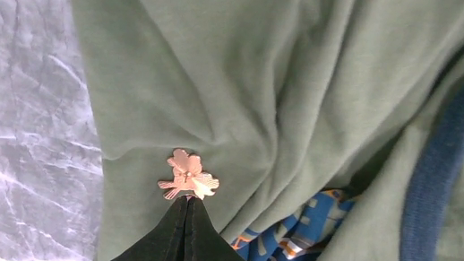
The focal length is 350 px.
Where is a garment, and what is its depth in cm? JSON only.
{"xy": [305, 68], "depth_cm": 14.3}
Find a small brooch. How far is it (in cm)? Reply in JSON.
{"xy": [188, 176], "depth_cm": 17.9}
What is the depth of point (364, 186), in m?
0.200
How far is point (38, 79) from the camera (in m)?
0.157
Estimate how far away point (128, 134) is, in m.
0.153
